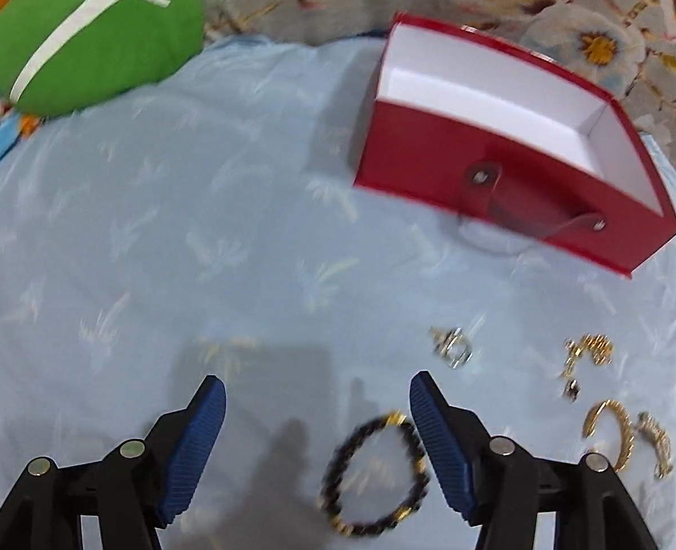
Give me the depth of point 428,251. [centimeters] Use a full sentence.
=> The distance from the camera to point 428,251 is 26.7 cm.
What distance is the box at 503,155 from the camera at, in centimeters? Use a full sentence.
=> Seen from the camera, the box at 503,155 lies at a depth of 23.7 cm.
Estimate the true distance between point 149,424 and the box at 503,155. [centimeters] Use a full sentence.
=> The estimated distance from the box at 503,155 to point 149,424 is 30.2 cm.
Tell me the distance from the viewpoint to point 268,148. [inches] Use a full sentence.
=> Point 268,148 has a depth from the camera of 12.6 in.
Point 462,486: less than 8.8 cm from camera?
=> Yes
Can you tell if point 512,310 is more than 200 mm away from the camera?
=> Yes
